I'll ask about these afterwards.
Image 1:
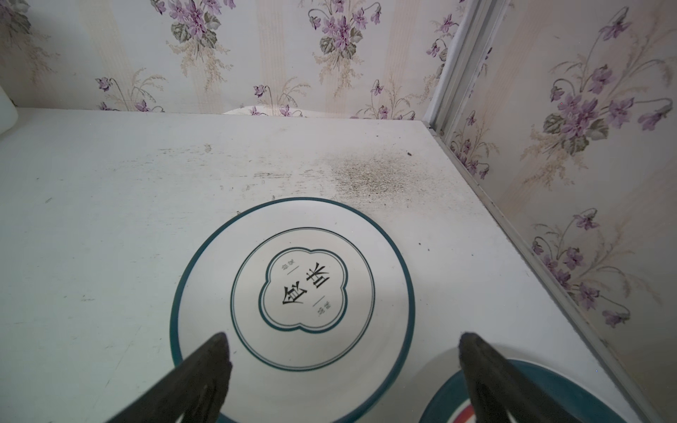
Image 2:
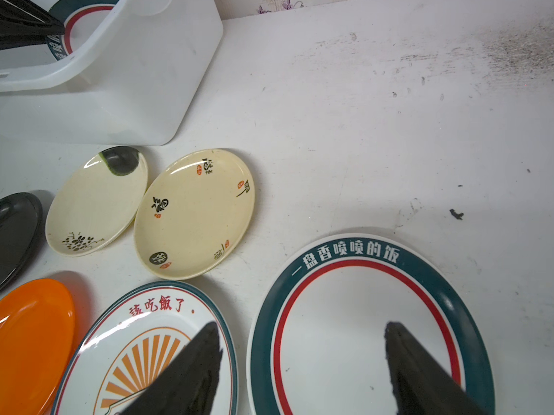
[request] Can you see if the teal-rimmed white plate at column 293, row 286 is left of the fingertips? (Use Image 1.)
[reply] yes
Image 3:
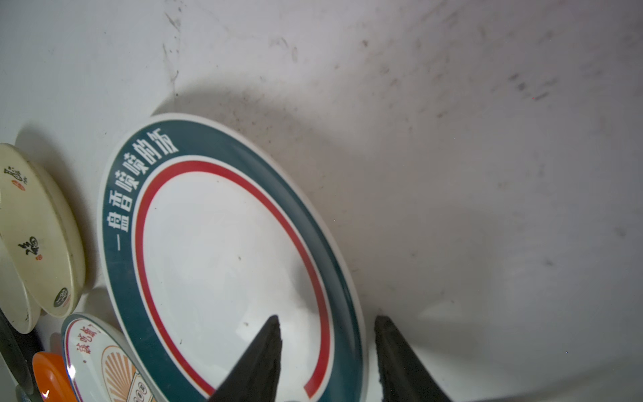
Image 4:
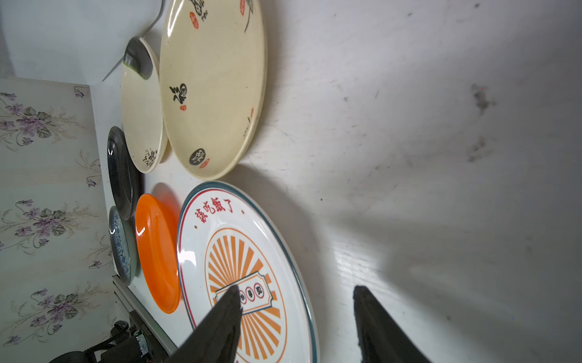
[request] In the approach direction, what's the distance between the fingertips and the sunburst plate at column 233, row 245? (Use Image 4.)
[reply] roughly 0.072 m
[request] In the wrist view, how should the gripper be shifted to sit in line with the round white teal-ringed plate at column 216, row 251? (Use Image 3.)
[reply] left by 0.058 m / up by 0.008 m
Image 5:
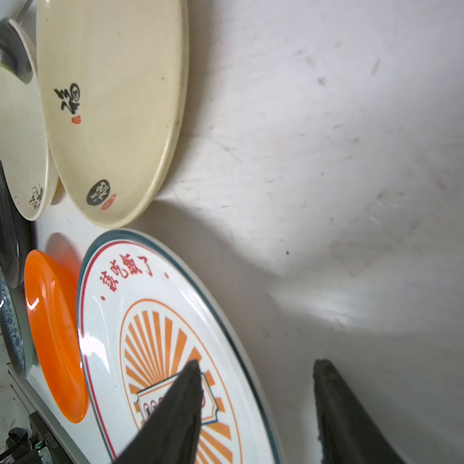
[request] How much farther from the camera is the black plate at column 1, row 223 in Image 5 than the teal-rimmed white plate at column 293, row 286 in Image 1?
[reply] 0.157 m
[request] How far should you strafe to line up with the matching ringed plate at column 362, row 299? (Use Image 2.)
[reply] right by 0.057 m
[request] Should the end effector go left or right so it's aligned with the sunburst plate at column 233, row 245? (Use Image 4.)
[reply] left
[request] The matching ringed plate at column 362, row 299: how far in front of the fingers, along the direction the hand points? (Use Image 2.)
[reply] roughly 0.091 m
